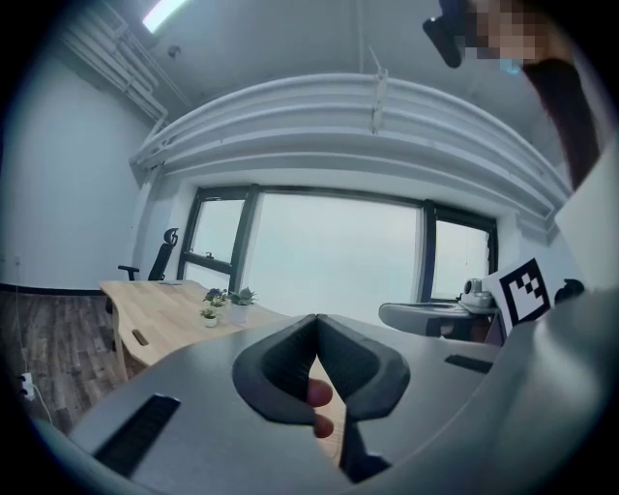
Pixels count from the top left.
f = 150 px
Question: Along the viewing direction, how far away is pixel (232, 127), in inches? Answer in JSON.
Answer: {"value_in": 33.9}

Question: is pixel (408, 220) more distant from the lens than pixel (184, 248)
Answer in JSON.
Answer: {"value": false}

Question: How far back from the lens is pixel (330, 220), in inches? Answer in JSON.
Answer: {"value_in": 50.5}

Question: Depth reading at pixel (396, 276), in inches? Answer in JSON.
Answer: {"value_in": 43.9}

